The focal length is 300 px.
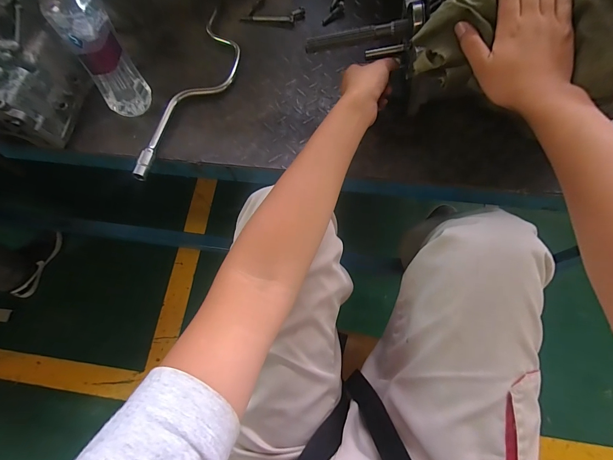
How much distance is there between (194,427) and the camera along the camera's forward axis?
177 millimetres

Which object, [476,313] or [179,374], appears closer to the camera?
[179,374]

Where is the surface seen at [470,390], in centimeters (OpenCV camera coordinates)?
(16.9, 16.7, 31.9)

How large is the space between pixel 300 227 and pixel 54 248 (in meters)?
1.232

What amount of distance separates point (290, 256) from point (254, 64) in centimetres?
39.7

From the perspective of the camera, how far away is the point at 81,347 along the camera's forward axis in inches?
42.51

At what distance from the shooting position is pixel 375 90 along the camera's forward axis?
37.0 centimetres

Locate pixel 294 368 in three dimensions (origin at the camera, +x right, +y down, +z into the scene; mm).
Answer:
(-14, 159, 347)

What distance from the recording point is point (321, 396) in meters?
0.365

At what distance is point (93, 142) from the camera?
0.461 meters

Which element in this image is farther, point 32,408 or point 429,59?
point 32,408

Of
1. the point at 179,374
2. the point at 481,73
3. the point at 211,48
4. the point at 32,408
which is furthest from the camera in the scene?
the point at 32,408

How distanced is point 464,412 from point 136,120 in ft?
1.928

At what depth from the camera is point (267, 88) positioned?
499 mm

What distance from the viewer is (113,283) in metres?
1.136

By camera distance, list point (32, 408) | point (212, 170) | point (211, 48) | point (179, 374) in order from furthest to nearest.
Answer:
point (32, 408) → point (211, 48) → point (212, 170) → point (179, 374)

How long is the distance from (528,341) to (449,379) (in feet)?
0.289

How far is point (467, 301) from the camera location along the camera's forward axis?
1.096 feet

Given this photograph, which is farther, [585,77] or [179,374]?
[585,77]

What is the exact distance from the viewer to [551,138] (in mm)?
291

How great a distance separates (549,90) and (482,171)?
0.139 metres

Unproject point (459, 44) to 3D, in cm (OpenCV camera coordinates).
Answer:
(17.5, -21.2, 36.2)

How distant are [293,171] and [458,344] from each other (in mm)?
257
